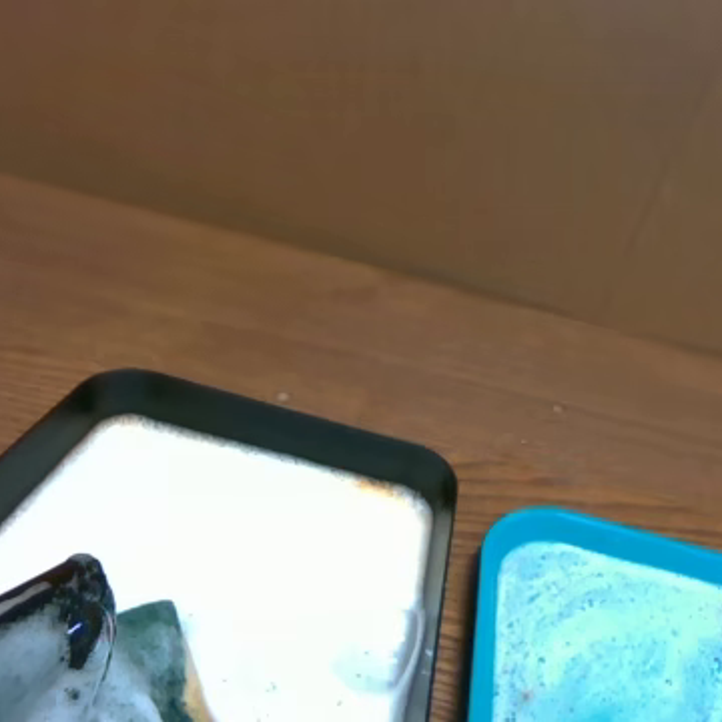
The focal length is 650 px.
With respect to the gripper, is the tray located at column 261, row 514 located on the left or on the right? I'd say left.
Distance from the jaw tips to the tray located at column 261, row 514 along the approach axis? That'd be 17.2 centimeters.
